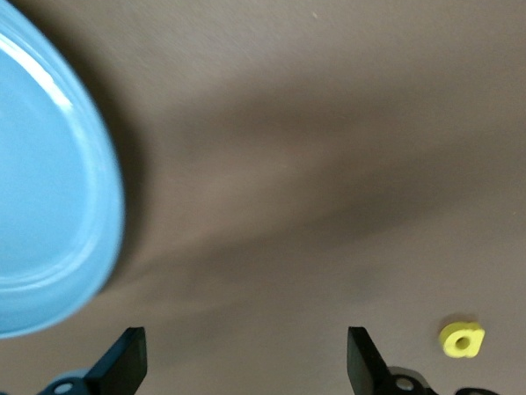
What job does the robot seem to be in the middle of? Possibly picking up a small object
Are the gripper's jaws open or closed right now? Open
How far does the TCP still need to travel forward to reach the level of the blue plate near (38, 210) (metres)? about 0.029m
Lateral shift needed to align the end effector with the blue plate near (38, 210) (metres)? left by 0.118m
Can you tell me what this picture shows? A brownish surface seen from above, with part of a round blue plate at the left, a small yellow piece with a hole in it at the lower right, and two black gripper fingers at the bottom edge.
